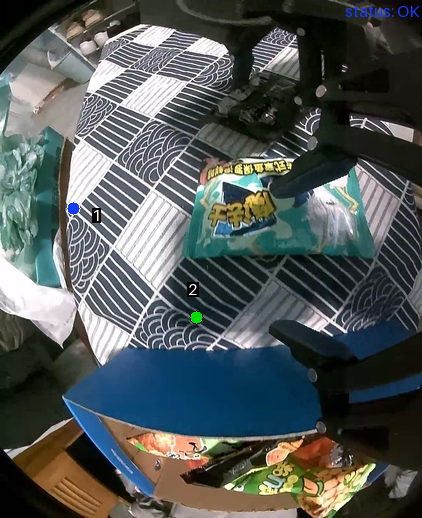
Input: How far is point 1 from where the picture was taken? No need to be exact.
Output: Approximately 187 mm.
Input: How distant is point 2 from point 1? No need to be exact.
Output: Somewhere around 193 mm.
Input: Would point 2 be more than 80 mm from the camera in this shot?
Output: yes
